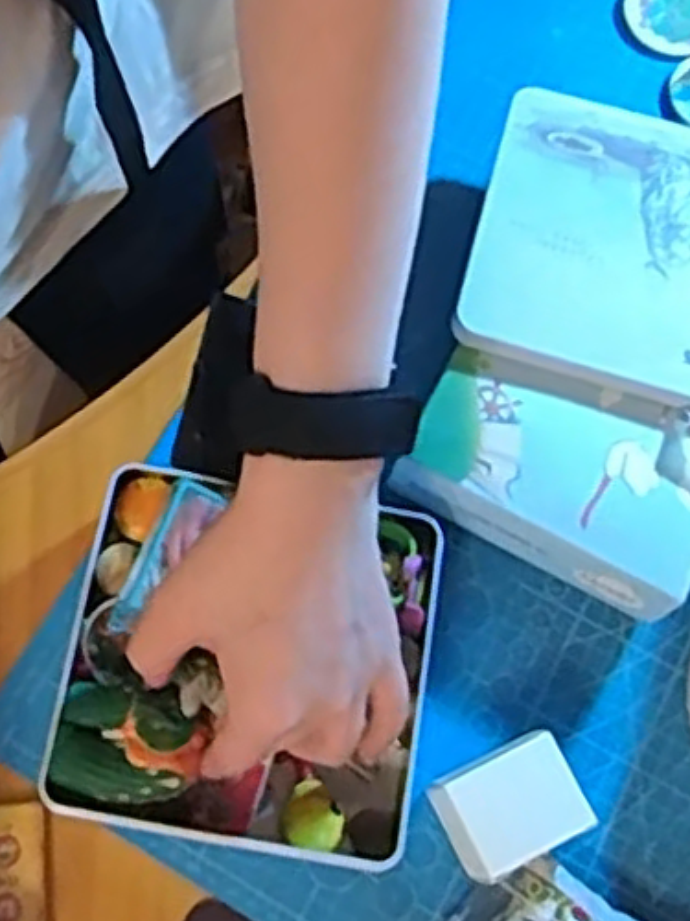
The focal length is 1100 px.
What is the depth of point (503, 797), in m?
0.444
